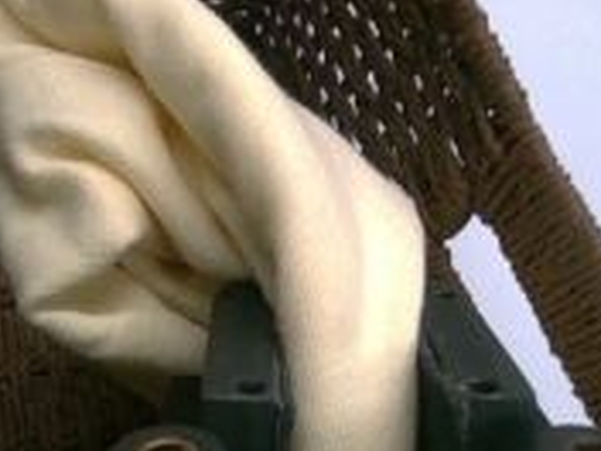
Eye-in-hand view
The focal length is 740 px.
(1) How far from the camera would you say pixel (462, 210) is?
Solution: It's 0.216 metres away.
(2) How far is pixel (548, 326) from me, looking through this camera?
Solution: It's roughly 0.190 metres from the lens.
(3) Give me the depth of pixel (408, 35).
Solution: The camera is 0.235 metres from pixel (408, 35).
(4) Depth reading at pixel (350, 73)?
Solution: Its depth is about 0.261 metres.
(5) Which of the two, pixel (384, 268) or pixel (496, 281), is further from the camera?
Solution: Pixel (496, 281) is further away.
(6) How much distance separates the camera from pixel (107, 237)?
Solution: 0.094 metres from the camera.
